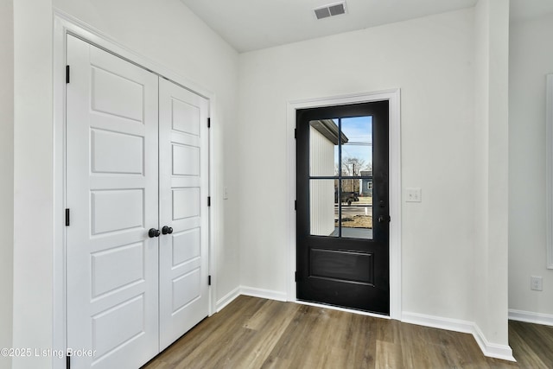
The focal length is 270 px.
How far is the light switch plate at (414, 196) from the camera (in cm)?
250.0
